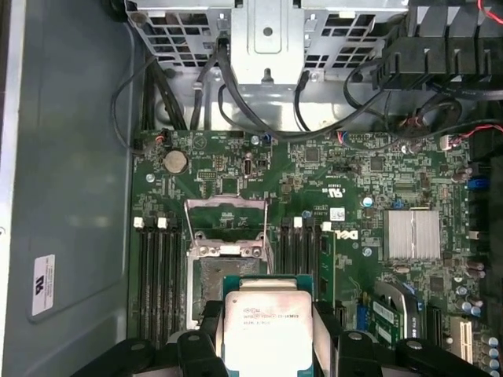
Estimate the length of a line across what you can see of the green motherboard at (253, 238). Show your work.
Actual size ≈ 29.9 cm
Endpoints: (130, 238), (468, 238)
Size in pixels = 468 - 130 = 338 px
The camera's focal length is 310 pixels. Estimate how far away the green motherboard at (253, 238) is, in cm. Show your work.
Depth = focal length · actual size / size in pixels = 310 · 29.9 / 338 = 27.4 cm
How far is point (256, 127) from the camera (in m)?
0.293
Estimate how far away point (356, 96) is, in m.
0.298
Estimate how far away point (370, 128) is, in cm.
29.4
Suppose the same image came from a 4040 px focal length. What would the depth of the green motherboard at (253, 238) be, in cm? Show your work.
Depth = focal length · actual size / size in pixels = 4040 · 29.9 / 338 = 357.4 cm
